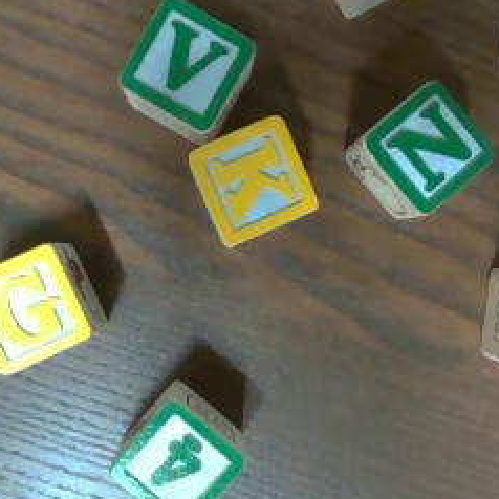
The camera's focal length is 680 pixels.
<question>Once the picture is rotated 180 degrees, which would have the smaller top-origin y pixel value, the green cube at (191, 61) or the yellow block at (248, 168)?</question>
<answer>the yellow block</answer>
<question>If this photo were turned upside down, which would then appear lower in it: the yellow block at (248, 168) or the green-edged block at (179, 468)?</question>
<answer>the yellow block</answer>
